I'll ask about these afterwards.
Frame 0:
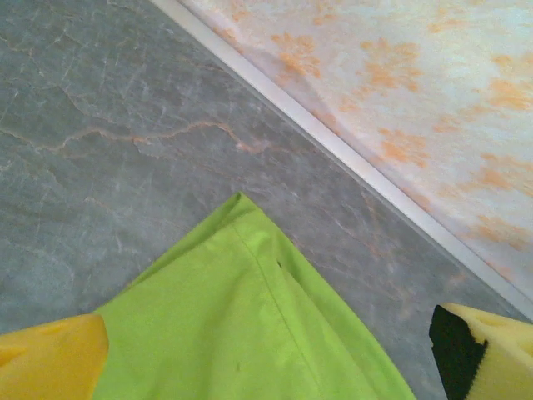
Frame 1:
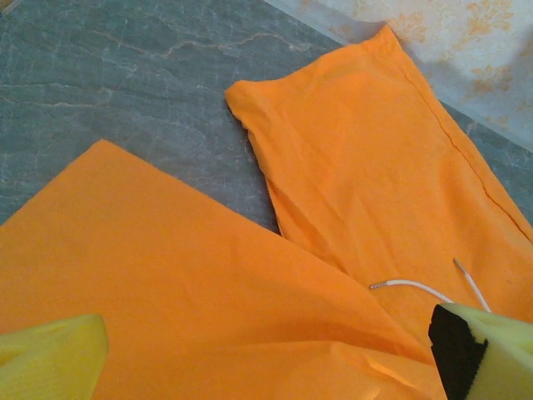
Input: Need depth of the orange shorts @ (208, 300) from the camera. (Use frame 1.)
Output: Somewhere near 10.5 in.
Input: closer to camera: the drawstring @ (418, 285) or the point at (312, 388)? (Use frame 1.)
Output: The point at (312, 388) is in front.
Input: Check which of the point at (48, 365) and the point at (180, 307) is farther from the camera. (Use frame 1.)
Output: The point at (180, 307) lies farther out.
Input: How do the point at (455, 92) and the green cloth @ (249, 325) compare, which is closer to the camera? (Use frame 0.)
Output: The point at (455, 92) is closer to the camera.
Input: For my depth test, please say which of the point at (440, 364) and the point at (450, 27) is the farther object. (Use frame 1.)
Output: The point at (450, 27) lies farther out.
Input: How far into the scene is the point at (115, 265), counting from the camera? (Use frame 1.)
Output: Close to 10.2 in.
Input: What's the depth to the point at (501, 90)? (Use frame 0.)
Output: Depth: 9.0 in.
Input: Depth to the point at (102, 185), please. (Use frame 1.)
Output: Maybe 11.0 in.
